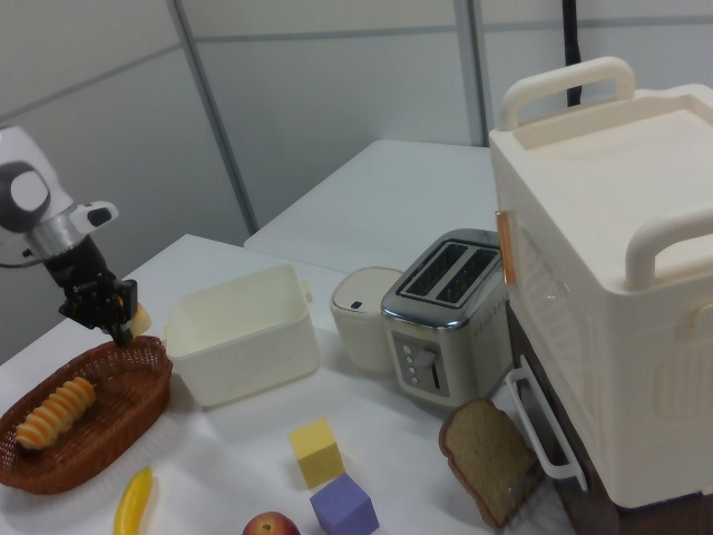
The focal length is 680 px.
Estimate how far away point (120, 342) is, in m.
1.06
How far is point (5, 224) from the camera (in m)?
0.83
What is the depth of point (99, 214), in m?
0.98
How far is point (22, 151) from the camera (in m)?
0.90
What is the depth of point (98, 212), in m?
0.98
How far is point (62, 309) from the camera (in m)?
1.03
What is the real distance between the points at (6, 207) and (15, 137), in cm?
12.3
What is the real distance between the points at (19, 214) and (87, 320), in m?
0.24
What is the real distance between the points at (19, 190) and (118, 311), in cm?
26.3
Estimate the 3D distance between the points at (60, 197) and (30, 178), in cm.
7.9
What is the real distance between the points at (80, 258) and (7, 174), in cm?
16.8
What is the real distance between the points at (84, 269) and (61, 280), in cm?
3.7
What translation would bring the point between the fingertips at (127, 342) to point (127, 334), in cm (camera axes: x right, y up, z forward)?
0.5, 1.4, -1.6
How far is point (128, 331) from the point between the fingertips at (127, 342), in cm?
2.6
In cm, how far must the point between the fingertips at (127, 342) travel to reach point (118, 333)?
2.7
